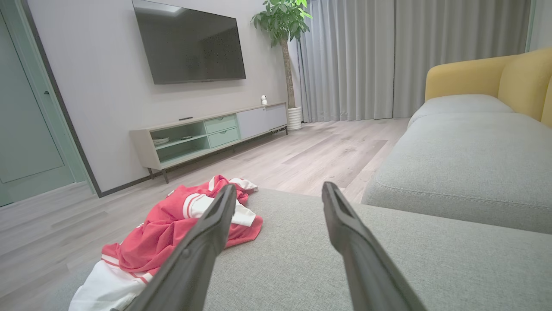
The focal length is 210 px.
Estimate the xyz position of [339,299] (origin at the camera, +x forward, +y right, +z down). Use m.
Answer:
(0.229, 0.068, 0.139)

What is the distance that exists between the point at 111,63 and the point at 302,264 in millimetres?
2341

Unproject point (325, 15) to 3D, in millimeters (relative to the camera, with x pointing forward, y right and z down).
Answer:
(3422, 801, -2575)

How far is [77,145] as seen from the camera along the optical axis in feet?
5.501

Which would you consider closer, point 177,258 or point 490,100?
point 177,258

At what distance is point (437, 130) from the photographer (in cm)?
89.3

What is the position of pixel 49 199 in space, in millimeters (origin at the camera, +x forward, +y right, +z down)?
(2009, -2248, 269)

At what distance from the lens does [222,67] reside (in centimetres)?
257.0

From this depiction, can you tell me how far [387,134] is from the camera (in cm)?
240.1

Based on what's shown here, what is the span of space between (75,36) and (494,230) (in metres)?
2.553

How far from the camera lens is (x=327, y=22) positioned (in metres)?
3.435

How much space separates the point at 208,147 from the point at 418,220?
2.147 m

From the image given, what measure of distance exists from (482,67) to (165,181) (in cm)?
320.5

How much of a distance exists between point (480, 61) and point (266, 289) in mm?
2927

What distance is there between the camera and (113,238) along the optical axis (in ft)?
3.892

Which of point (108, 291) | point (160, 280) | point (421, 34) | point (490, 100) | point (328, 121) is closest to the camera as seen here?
point (160, 280)

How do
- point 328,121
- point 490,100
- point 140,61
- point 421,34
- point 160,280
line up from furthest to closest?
point 328,121 > point 421,34 > point 140,61 > point 490,100 > point 160,280

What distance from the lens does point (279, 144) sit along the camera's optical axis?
279.0 centimetres

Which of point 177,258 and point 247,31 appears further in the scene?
point 247,31

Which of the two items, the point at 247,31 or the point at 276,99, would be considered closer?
the point at 247,31

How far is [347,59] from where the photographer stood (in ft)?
11.352

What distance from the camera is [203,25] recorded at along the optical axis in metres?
2.306

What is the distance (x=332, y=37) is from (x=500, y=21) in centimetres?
213.4
